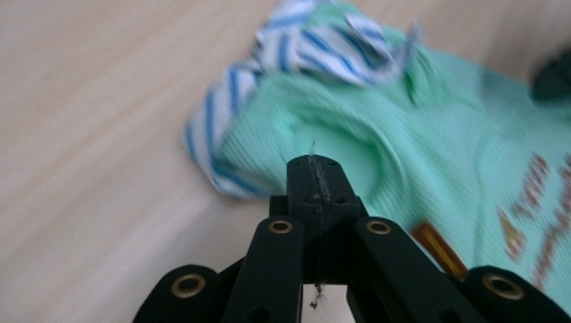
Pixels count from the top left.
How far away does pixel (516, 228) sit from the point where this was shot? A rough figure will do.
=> The depth is 156 mm.
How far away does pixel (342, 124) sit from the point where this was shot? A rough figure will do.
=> The depth is 138 mm.
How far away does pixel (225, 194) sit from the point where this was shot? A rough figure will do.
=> The depth is 149 mm.
